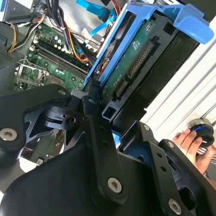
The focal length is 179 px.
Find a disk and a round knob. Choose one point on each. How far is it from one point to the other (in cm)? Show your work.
Disk: at (134, 49), depth ≈ 12.6 cm
Round knob: at (201, 130), depth ≈ 46.6 cm
Difference across the image ≈ 27.0 cm
Depth difference = 46.6 − 12.6 = 34.0 cm
Total distance = √(difference across the image² + depth difference²) = √(27.0² + 34.0²) = 43.4 cm
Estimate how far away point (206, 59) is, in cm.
41.0
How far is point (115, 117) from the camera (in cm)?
13.7
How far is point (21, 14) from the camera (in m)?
0.30
